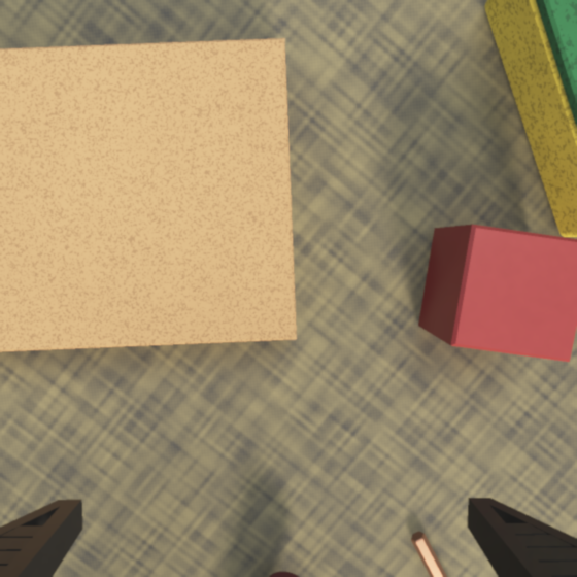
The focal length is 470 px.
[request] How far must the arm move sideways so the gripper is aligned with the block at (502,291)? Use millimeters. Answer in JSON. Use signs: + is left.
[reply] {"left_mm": -76}
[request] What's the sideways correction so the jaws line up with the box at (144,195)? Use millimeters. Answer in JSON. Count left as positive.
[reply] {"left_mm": 47}
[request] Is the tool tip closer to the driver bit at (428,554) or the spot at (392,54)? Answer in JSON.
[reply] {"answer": "driver bit at (428,554)"}
